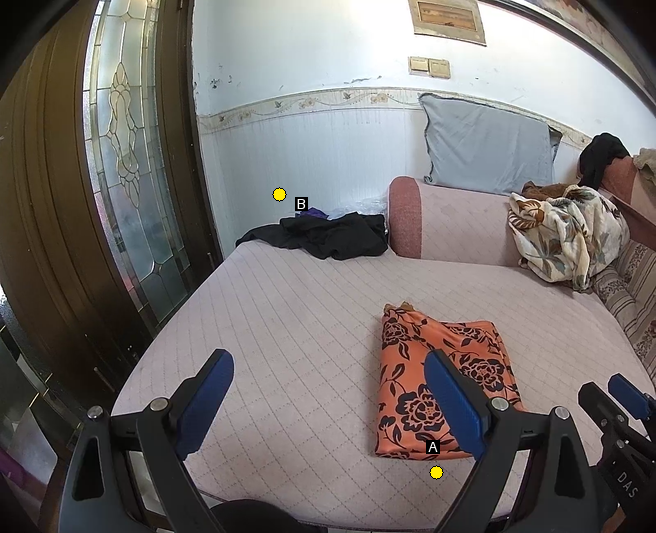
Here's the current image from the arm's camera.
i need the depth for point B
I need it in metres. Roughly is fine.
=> 1.10 m.
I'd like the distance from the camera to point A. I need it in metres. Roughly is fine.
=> 0.23 m.
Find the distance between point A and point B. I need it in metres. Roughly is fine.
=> 1.15 m.
